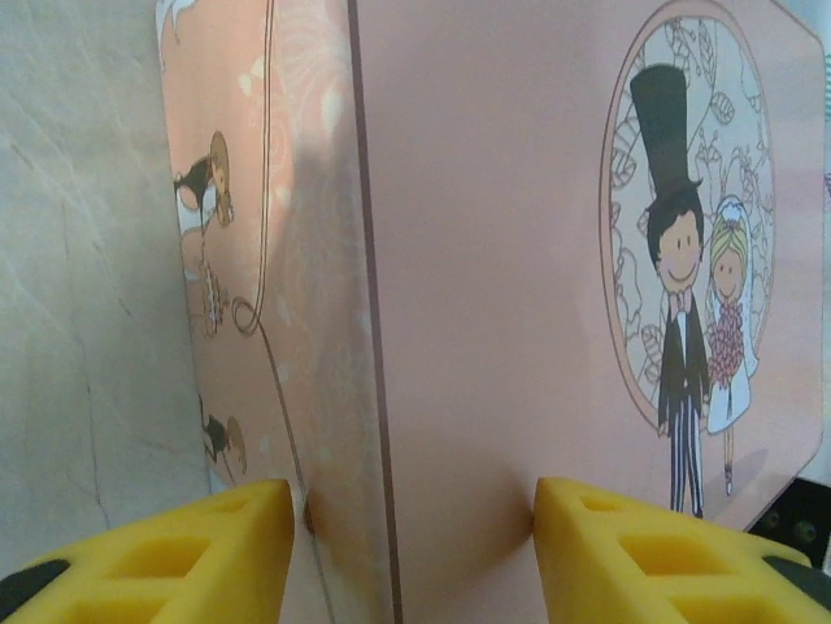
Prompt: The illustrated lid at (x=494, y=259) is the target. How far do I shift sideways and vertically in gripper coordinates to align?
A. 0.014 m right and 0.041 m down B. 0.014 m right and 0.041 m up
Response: B

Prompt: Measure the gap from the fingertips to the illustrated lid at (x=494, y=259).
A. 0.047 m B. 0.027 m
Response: A

